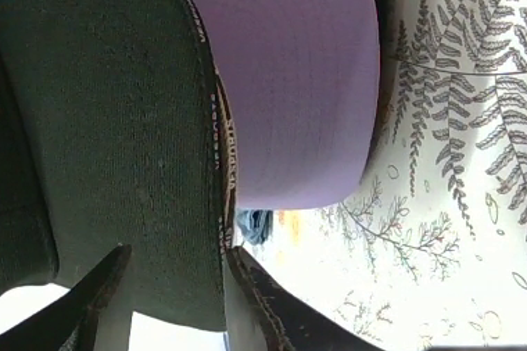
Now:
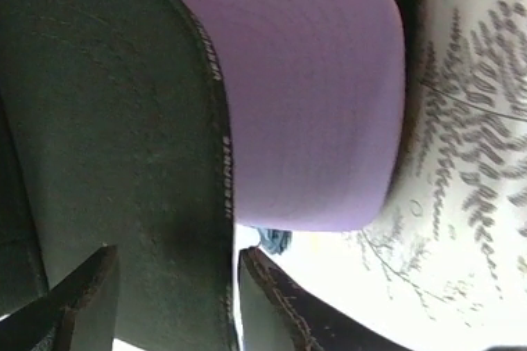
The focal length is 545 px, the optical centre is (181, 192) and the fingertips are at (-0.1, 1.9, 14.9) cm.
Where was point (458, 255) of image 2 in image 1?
[433, 205]
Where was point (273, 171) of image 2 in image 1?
[262, 140]
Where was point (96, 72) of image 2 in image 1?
[94, 43]
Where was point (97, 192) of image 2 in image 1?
[98, 155]
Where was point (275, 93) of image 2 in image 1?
[263, 67]
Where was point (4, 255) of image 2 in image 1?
[15, 220]
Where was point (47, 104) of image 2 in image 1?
[51, 76]
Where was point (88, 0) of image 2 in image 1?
out of view
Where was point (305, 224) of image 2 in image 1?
[291, 197]
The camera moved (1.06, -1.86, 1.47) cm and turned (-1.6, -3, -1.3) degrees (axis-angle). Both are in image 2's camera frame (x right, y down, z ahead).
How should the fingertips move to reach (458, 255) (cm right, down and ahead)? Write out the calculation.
In image 1: (433, 205)
Lens distortion: small
With the camera's turn undone = (433, 205) rotated by (1.6, 3, 1.3) degrees = (468, 196)
Shift in y = 196 - 255 = -59 px
Pixels from centre = 196 - 192 = 4 px
Depth = (focal length * move down - pixels from centre * move ahead) / shift = (545 * (-1.86) - 4 * 1.47) / (-59) = (-1013.7 - 5.88) / (-59) = -1019.58 / (-59) = 17.3 cm
Right of the camera = (x - centre x) * depth / focal length = (458 - 181) * 17.3 / 545 = 8.8 cm
Down from the camera = (y - centre y) * depth / focal length = (255 - 192) * 17.3 / 545 = 2.0 cm
Offset = (right, down, depth) - fingertips = (8.8, 2.0, 17.3) - (-0.1, 1.9, 14.9) = (8.9, 0.1, 2.4) cm
Is that point where the fingertips would close? no
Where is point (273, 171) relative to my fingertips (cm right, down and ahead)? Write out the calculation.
In image 1: (262, 140)
Lens distortion: small
With the camera's turn undone = (262, 140) rotated by (1.6, 3, 1.3) degrees = (293, 126)
Shift in y = 126 - 171 = -45 px
Pixels from centre = 126 - 192 = -66 px
Depth = (focal length * move down - pixels from centre * move ahead) / shift = (545 * (-1.86) - (-66) * 1.47) / (-45) = (-1013.7 - (-97.02)) / (-45) = -916.68 / (-45) = 20.4 cm
Right of the camera = (x - centre x) * depth / focal length = (273 - 181) * 20.4 / 545 = 3.4 cm
Down from the camera = (y - centre y) * depth / focal length = (171 - 192) * 20.4 / 545 = -0.8 cm
Offset = (right, down, depth) - fingertips = (3.4, -0.8, 20.4) - (-0.1, 1.9, 14.9) = (3.5, -2.7, 5.5) cm
Is that point where the fingertips would close? no
